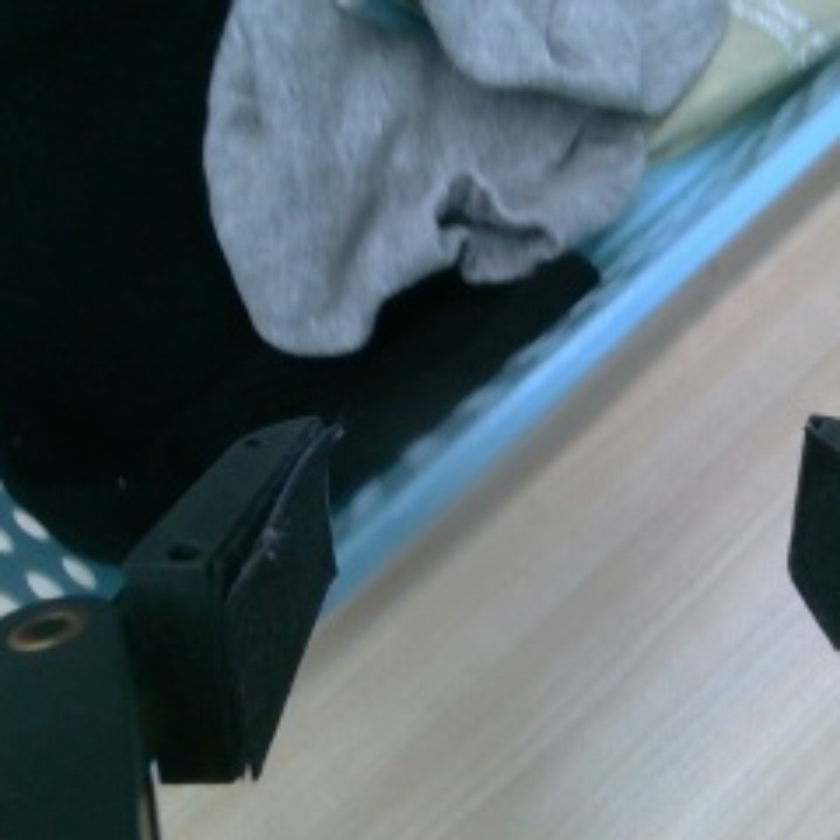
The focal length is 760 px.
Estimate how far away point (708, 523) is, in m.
0.22
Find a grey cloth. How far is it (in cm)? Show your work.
Pixel: (449, 173)
Opposite edges: (208, 178), (638, 178)
Size in pixels = 638 - 208 = 430 px
Actual size ≈ 10.8 cm
Distance from the camera = focal length × actual size / size in pixels = 760 × 10.8 / 430 = 19.1 cm
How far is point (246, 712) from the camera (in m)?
0.07
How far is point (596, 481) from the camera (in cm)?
21.2
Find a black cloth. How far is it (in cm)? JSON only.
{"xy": [12, 264], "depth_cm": 17.4}
